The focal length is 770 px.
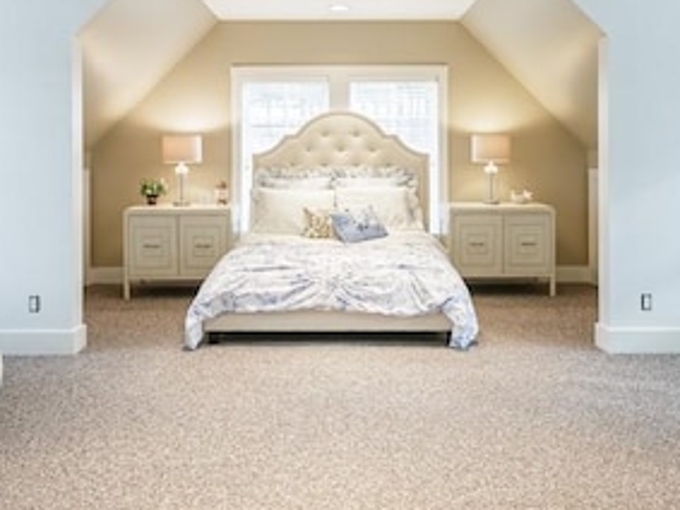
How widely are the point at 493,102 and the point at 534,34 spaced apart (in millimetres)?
1481

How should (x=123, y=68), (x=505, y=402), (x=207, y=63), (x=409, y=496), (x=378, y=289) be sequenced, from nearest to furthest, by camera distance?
(x=409, y=496)
(x=505, y=402)
(x=378, y=289)
(x=123, y=68)
(x=207, y=63)

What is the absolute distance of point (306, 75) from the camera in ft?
22.7

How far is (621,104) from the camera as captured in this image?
177 inches

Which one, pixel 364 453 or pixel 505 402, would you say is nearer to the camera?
pixel 364 453

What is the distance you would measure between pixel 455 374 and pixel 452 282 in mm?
798

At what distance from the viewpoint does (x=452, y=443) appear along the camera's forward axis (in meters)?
3.32

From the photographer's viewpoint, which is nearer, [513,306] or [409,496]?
[409,496]

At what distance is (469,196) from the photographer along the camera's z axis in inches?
278

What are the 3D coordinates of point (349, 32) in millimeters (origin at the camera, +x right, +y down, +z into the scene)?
(88, -2041, 6842)

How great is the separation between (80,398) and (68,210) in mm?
1197

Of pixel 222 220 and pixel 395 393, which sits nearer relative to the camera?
pixel 395 393

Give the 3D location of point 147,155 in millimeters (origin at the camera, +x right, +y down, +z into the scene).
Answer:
(-1768, -934, 7044)

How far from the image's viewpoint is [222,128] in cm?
700

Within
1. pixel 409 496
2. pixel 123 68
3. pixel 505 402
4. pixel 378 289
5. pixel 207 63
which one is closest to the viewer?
pixel 409 496

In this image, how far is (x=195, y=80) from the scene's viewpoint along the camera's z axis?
690 centimetres

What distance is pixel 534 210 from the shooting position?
256 inches

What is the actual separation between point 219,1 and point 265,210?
1.76m

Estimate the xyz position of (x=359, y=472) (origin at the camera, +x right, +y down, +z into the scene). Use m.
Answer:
(0.07, 0.80, 3.03)

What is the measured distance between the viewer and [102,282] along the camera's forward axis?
23.2ft

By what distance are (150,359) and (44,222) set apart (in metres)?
1.02

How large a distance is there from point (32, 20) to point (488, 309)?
12.5 ft

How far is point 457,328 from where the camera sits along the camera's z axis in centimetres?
482
